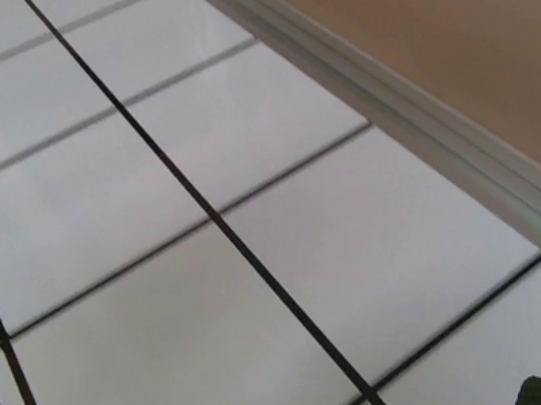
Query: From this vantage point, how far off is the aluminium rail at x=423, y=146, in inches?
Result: 10.2
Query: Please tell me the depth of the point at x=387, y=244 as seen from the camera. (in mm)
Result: 223
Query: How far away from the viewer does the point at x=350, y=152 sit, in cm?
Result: 26.0
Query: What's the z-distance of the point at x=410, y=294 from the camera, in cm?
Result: 20.8
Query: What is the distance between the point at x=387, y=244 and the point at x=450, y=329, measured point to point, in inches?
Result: 1.7
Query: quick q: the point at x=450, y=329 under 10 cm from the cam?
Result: no
